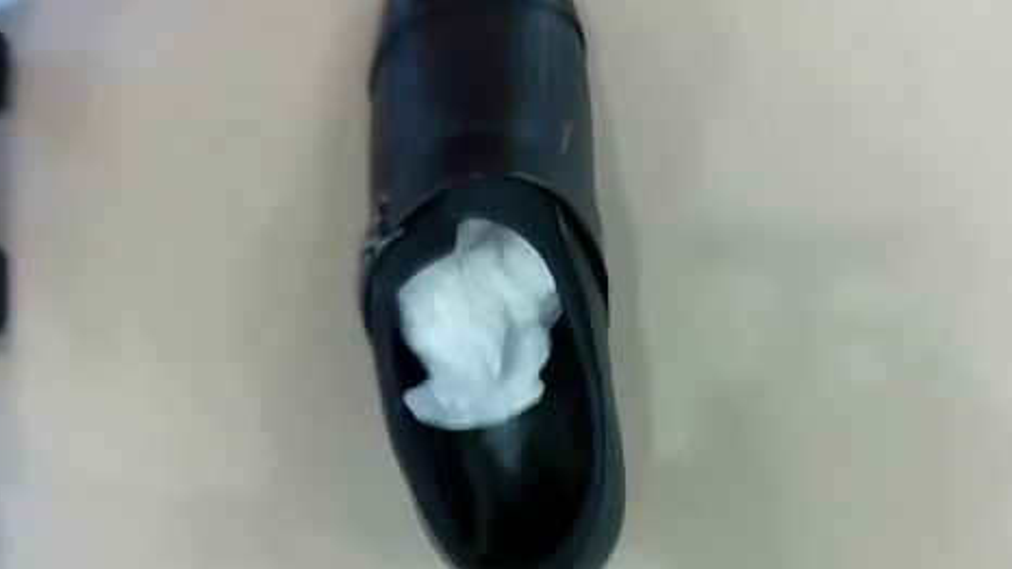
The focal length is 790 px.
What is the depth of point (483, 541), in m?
0.220
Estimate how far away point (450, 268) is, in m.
0.222
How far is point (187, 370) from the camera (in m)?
0.312
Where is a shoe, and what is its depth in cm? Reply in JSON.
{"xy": [481, 72], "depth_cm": 23.5}
